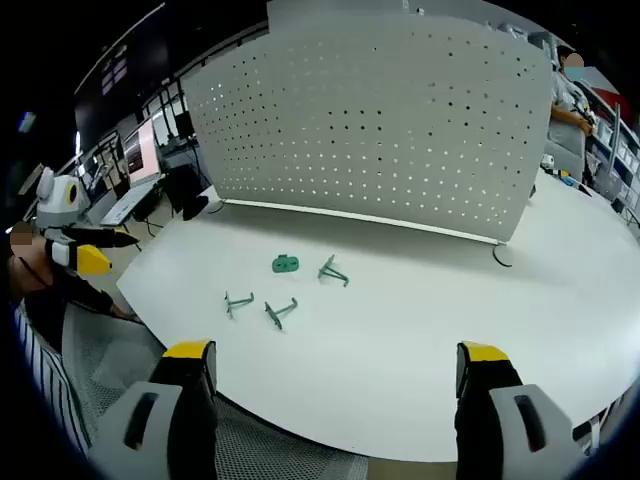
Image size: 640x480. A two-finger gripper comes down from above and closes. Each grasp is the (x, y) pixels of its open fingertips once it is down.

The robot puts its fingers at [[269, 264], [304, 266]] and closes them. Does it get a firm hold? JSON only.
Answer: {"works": true}

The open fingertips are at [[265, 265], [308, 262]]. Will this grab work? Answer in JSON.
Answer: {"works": true}

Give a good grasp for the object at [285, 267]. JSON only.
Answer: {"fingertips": [[265, 261], [310, 266]]}

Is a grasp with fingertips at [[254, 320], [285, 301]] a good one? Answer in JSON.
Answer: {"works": true}

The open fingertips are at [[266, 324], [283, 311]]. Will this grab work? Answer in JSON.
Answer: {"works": true}

